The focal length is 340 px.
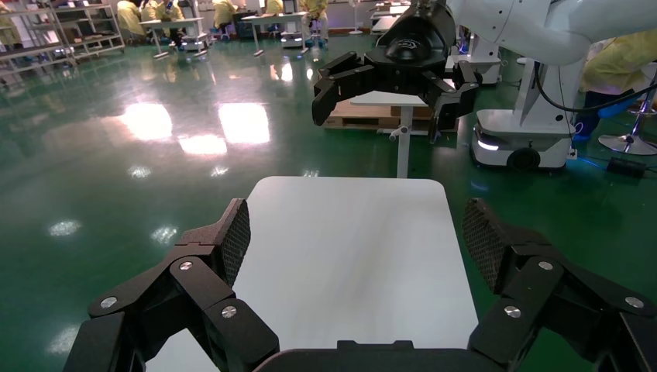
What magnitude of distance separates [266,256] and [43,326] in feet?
4.14

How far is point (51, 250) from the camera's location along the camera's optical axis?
5.503ft

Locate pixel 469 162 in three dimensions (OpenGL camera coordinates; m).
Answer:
(0.866, 0.172, -2.085)

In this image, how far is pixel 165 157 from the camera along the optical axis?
2.44 m

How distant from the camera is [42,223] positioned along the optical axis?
1846mm

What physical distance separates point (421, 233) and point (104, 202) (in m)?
1.99

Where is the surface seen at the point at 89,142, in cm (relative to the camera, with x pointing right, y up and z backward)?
(-189.4, 37.2, -263.8)

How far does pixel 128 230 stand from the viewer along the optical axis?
1.80 m

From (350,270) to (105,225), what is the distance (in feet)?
5.64

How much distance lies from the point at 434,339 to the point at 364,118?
2.32m

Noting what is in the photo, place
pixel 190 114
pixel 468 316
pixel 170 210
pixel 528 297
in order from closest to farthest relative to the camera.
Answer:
pixel 528 297 < pixel 468 316 < pixel 170 210 < pixel 190 114

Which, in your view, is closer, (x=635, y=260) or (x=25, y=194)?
(x=635, y=260)

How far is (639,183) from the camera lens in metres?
1.89

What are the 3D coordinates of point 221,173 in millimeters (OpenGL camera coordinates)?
(-726, 108, -2262)

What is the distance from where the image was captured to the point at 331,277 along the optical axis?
25.70 inches

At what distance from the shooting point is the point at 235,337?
8.0cm

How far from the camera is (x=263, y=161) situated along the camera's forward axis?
2.40 metres

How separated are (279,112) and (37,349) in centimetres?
237.2

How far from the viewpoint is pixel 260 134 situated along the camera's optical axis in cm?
274.1

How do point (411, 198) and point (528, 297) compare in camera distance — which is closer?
point (528, 297)

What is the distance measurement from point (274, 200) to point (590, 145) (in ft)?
7.88

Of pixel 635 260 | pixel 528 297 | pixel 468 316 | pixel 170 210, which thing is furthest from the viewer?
pixel 170 210

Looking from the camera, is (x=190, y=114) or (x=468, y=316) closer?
(x=468, y=316)
